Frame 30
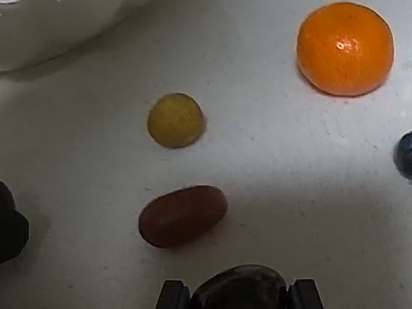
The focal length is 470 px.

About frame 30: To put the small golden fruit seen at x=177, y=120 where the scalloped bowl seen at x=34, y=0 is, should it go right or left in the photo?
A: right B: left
B: left
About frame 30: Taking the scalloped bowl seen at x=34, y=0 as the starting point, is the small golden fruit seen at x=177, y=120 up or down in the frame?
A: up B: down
B: down
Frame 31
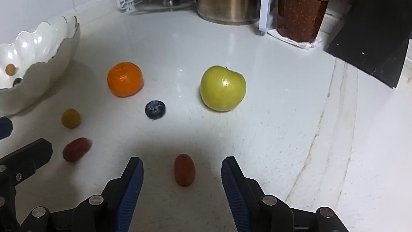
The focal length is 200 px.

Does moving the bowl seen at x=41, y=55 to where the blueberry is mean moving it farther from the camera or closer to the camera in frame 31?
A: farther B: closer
B: closer
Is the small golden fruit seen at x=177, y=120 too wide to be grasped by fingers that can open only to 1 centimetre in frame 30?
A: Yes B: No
A: Yes
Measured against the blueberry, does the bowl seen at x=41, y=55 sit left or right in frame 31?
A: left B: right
A: left
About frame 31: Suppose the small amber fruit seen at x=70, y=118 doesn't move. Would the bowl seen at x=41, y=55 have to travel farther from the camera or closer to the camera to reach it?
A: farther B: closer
B: closer
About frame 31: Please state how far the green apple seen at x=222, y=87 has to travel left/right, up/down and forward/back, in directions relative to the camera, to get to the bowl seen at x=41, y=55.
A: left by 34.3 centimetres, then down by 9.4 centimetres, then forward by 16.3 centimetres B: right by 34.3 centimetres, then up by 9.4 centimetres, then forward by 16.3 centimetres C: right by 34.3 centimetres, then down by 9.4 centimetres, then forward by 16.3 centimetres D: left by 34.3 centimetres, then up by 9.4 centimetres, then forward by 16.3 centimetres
D: left by 34.3 centimetres, then up by 9.4 centimetres, then forward by 16.3 centimetres
